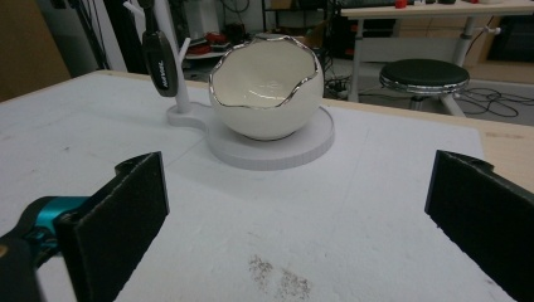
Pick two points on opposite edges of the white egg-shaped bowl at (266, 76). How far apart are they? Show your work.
Physical span ≈ 12.3 cm
Opposite edges: (266, 38), (266, 139)
Apparent span = 139 - 38 = 101 px
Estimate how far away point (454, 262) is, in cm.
19.6
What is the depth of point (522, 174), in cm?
26.6
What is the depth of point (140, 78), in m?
0.63
